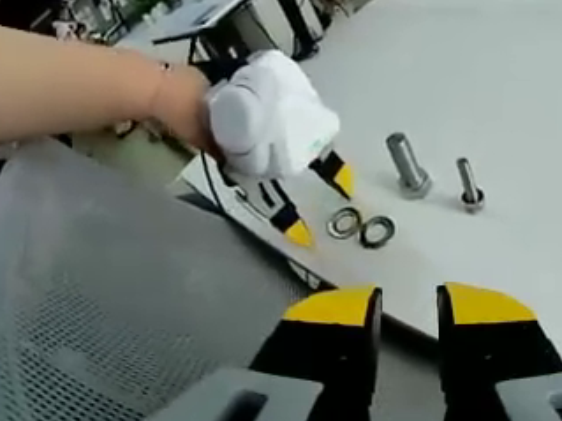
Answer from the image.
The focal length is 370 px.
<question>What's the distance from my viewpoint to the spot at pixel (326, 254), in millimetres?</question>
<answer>It's 360 mm away.</answer>
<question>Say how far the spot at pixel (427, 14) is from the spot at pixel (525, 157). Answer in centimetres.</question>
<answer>That's roughly 42.1 cm.</answer>
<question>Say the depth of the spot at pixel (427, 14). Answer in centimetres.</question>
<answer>It's about 57.1 cm away.</answer>
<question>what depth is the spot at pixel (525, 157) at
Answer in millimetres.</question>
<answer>It's about 292 mm away.</answer>
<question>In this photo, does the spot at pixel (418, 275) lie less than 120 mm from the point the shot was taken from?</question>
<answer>no</answer>
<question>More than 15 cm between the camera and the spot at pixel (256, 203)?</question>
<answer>yes</answer>
